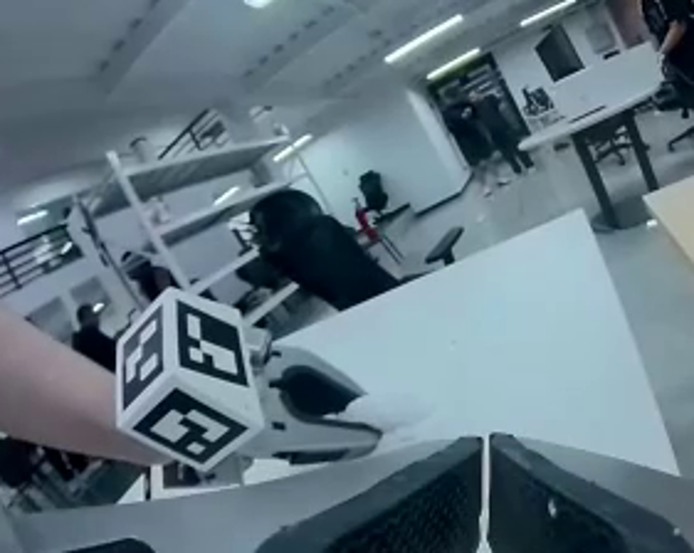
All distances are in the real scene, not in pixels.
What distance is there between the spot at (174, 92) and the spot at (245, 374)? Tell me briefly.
434.3 centimeters
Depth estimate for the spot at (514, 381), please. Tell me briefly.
About 27.6 centimeters.
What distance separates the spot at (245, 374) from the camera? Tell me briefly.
The camera is 24.7 centimeters from the spot at (245, 374).
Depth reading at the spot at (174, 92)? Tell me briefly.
Estimated at 372.9 centimeters.
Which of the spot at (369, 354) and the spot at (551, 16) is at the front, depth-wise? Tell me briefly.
The spot at (369, 354) is closer to the camera.
